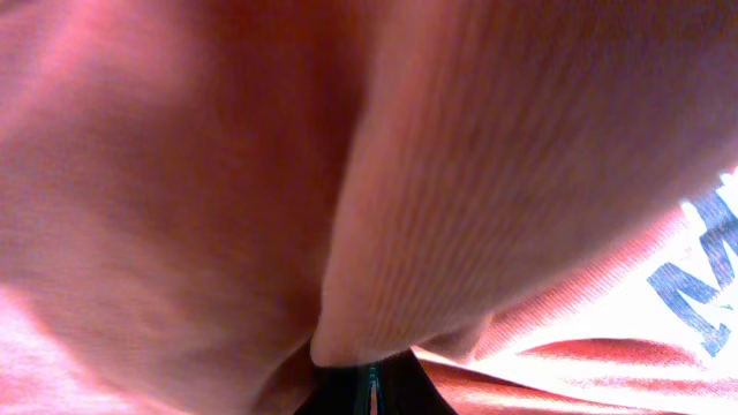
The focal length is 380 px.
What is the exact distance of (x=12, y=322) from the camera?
0.097 meters

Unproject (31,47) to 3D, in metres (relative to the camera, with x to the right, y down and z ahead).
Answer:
(-0.066, -0.031, 0.072)

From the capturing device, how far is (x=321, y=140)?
0.090m

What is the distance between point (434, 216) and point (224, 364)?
0.256 feet

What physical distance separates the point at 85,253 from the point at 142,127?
37mm

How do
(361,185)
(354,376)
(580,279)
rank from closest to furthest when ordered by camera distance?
1. (354,376)
2. (361,185)
3. (580,279)

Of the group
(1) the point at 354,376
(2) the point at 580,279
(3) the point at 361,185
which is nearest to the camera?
(1) the point at 354,376

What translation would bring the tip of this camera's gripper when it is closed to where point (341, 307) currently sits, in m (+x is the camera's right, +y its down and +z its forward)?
(-0.007, -0.006, 0.008)

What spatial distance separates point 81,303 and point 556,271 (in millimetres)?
134

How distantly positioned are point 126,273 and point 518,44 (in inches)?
4.33

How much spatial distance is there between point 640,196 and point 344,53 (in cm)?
8.9

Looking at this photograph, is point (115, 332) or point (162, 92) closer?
point (162, 92)

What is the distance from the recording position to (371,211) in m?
0.096

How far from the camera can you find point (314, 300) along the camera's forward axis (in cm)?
10.9

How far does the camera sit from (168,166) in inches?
3.43

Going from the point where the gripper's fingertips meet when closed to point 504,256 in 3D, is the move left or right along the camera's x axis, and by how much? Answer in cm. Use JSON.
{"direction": "right", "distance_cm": 3.8}

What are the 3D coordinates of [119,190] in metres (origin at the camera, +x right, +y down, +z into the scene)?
(-0.059, -0.004, 0.087)

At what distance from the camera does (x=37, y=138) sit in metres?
0.079

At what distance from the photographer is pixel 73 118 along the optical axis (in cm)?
7.9

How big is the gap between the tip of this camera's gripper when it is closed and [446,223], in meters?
0.036

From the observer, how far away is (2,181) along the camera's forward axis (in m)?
0.080

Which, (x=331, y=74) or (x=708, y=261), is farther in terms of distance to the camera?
(x=708, y=261)

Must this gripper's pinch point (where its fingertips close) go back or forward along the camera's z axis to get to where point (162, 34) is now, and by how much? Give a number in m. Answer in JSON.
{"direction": "back", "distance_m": 0.022}

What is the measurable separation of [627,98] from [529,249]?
44mm

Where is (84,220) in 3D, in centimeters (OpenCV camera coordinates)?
(-6.9, 0.3, 8.9)

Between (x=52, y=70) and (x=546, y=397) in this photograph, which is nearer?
(x=52, y=70)

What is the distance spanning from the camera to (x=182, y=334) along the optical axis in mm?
107
